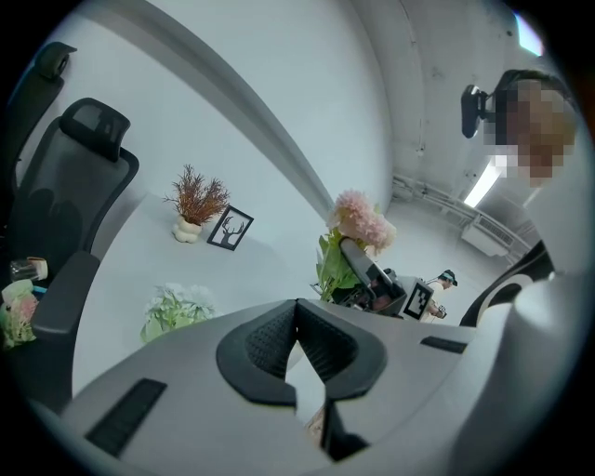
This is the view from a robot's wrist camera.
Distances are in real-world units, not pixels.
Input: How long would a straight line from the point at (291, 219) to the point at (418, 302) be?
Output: About 1210 mm apart.
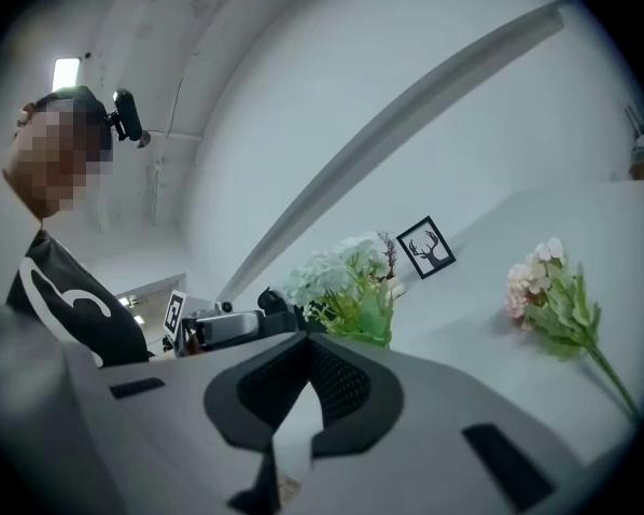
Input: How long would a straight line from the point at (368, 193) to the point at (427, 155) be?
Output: About 389 mm apart.
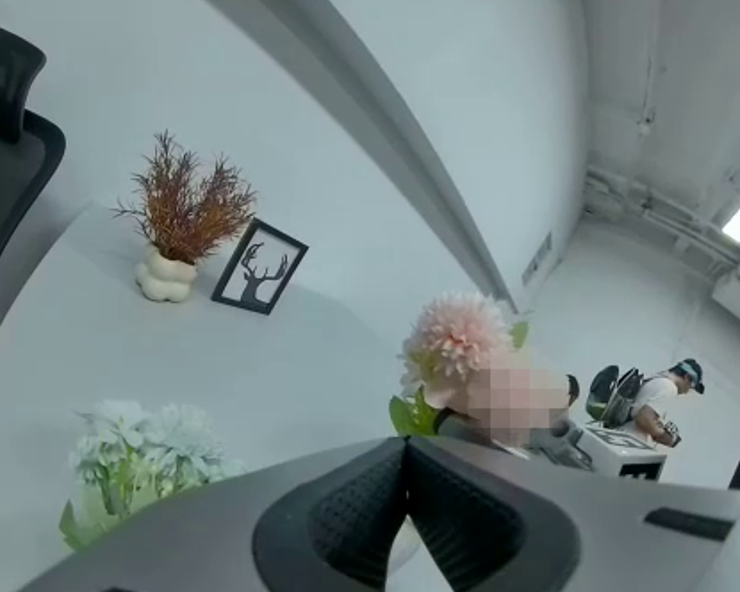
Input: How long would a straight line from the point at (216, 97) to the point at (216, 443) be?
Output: About 813 mm apart.
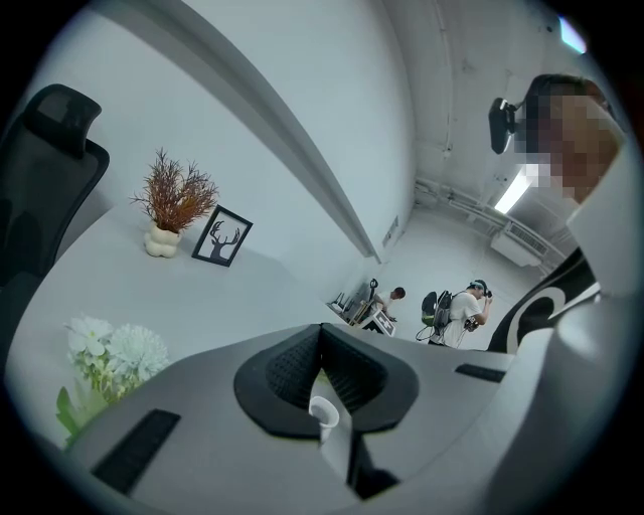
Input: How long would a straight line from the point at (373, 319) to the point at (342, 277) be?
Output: About 1953 mm apart.
